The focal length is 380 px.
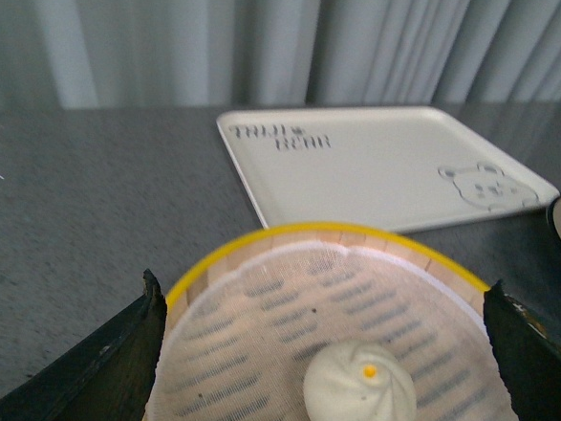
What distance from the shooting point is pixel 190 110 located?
0.583 m

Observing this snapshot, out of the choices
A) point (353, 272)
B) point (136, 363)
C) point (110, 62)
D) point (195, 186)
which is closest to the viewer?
point (136, 363)

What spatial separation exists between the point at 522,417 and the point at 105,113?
1.922ft

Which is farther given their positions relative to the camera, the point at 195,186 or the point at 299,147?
the point at 299,147

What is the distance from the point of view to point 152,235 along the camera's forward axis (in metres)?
0.339

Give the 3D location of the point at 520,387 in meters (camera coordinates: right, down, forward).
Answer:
(0.054, 0.040, 0.083)

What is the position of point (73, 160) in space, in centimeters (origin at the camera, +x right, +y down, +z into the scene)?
(-23.9, -5.8, 44.2)

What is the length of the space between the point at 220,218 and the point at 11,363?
190 millimetres

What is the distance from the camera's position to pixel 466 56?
2.251 feet

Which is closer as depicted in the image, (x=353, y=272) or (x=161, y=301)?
(x=161, y=301)

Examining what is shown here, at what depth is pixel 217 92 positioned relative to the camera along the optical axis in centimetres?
59.5

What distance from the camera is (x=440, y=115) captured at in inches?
25.86

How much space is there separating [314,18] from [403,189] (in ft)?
0.971

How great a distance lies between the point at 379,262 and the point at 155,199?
0.229 metres

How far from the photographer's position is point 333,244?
0.283 metres

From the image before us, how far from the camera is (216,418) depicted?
0.639 ft

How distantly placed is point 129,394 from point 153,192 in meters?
0.334

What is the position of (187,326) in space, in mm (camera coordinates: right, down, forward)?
(-55, 69, 226)

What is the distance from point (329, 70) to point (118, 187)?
1.303ft

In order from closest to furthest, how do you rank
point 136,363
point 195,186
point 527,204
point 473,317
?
point 136,363, point 473,317, point 195,186, point 527,204

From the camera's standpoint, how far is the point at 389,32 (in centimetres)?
59.2

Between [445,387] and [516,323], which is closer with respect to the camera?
[516,323]

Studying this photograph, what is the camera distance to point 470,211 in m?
0.429
